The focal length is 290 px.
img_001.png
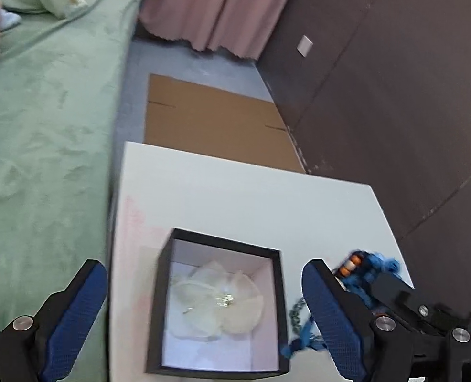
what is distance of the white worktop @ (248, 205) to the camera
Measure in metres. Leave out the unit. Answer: 0.37
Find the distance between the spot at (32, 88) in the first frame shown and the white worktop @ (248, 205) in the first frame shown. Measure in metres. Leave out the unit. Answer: 0.36
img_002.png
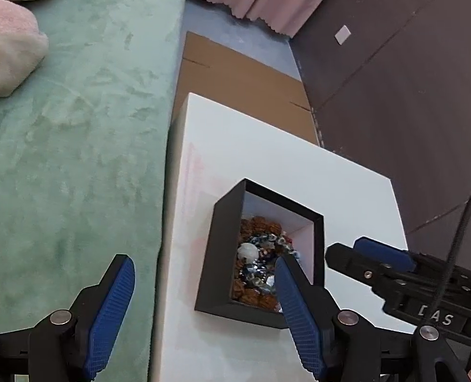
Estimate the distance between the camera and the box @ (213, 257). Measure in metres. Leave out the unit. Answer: 0.26
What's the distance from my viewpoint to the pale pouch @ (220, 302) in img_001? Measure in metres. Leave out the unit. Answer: 0.26
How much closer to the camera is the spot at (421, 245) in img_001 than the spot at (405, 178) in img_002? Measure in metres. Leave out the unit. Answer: 0.15
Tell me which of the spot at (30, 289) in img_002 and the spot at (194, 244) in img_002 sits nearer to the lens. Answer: spot at (30, 289) in img_002
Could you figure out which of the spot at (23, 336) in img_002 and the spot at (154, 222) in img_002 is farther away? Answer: spot at (154, 222) in img_002
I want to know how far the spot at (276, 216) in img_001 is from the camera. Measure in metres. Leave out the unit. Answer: 0.38
